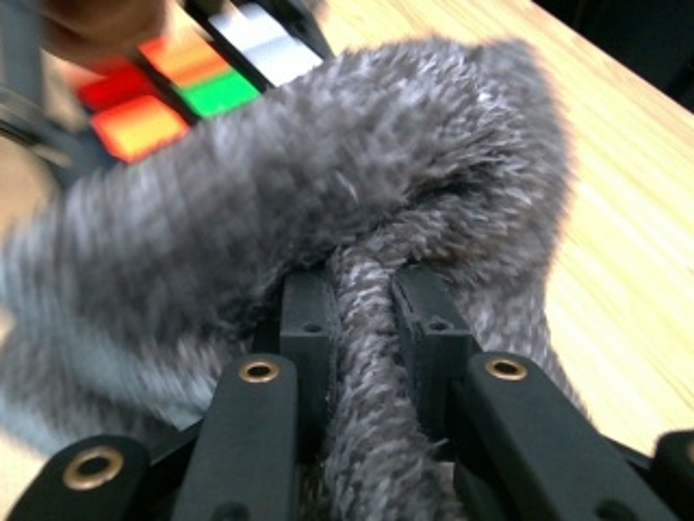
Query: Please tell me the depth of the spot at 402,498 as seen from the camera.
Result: I'd say 7.3 cm.
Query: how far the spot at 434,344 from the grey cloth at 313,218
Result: 3.2 cm or so.
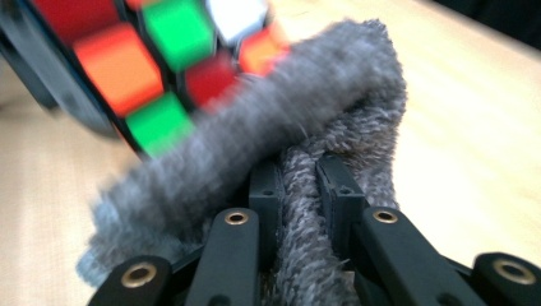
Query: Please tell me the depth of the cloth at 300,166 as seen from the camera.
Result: I'd say 9.0 cm.
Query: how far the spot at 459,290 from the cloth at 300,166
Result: 5.2 cm or so.
